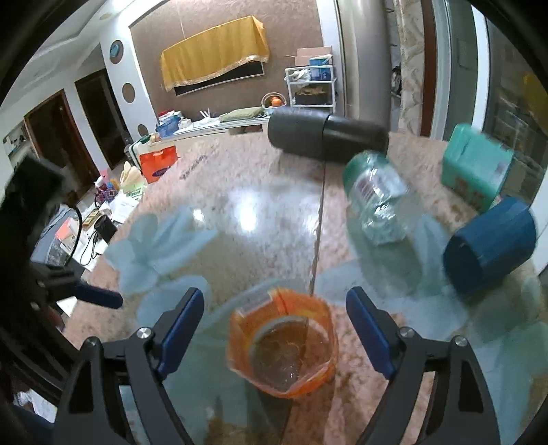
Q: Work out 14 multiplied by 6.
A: 84
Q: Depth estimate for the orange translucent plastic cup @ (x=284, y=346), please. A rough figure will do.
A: 144 millimetres
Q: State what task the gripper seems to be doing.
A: Picking up or placing a cup
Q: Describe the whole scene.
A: A gripper with dark jaws is positioned over an orange translucent cup on a shiny, patterned table. Farther back on the table are a black cylinder, a clear container, a dark blue cup and a green object. Behind them is a room with a yellow cloth hanging on the wall, a small white shelf and doorways.
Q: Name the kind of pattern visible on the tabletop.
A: Large flower or leaf shapes
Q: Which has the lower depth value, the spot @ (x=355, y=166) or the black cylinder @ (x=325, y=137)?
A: the spot @ (x=355, y=166)
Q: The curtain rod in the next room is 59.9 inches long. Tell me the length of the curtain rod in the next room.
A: The curtain rod in the next room is 59.9 inches long.
